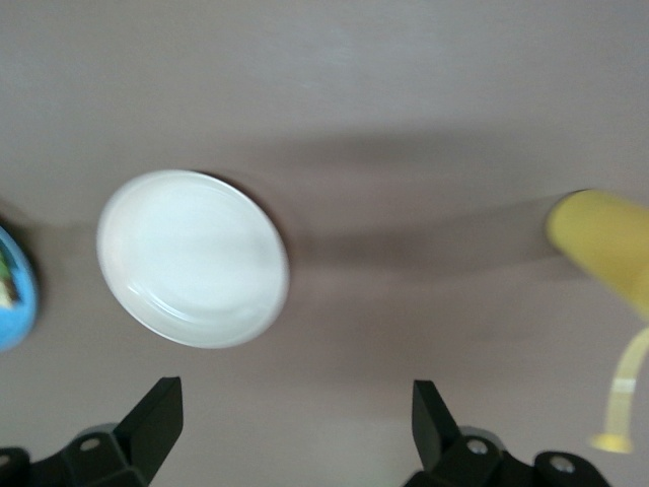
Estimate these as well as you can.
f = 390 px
Operator: how far is the point at (456, 106) from the point at (625, 63) in real life
Robot: 14.0 cm
Operator: What's the distance between the point at (466, 277) and the point at (48, 315)?
Robot: 49.8 cm
Operator: Work out how far the point at (48, 315) is from the camera's viewpoint.
Robot: 47.8 cm
Operator: Need the closer of the point at (625, 63) and the point at (618, 306) to the camera.
Robot: the point at (625, 63)
Operator: what is distance of the point at (615, 48) to the camera
Robot: 32.5 cm
